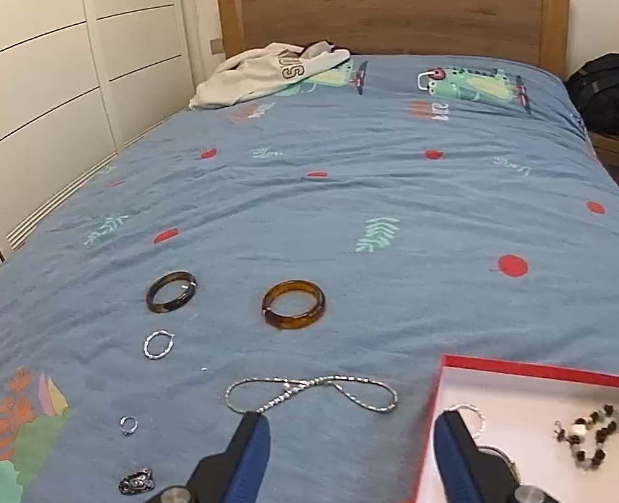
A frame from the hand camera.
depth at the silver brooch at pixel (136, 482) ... 0.313 m
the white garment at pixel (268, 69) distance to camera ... 1.404 m
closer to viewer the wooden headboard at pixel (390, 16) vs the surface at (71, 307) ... the surface at (71, 307)
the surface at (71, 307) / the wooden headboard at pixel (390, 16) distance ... 1.614 m
